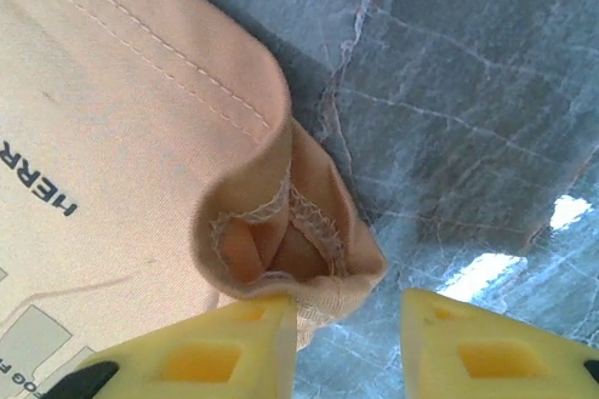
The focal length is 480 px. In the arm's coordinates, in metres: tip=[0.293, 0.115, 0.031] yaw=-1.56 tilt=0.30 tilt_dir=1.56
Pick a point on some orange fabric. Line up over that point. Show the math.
Orange fabric: at (141, 177)
Spot straight below the gripper: (356, 290)
Error right in the image ≈ -0.055 m
Error up in the image ≈ 0.015 m
Image right, in the arm's axes = (cos(yaw), sin(yaw)) = (cos(-1.56), sin(-1.56)) = (0.011, -1.000)
Image up, in the arm's axes = (-sin(yaw), cos(yaw)) = (1.000, 0.011)
Move = error right · image right + error up · image up = -0.055 · (0.011, -1.000) + 0.015 · (1.000, 0.011) = (0.014, 0.055) m
Goal = tip + move = (0.293, 0.115) + (0.014, 0.055) = (0.307, 0.170) m
Distance to move = √(0.014² + 0.055²) = 0.057 m
Lined up already (within 0.02 m)? 0.057 ≥ 0.02, so no
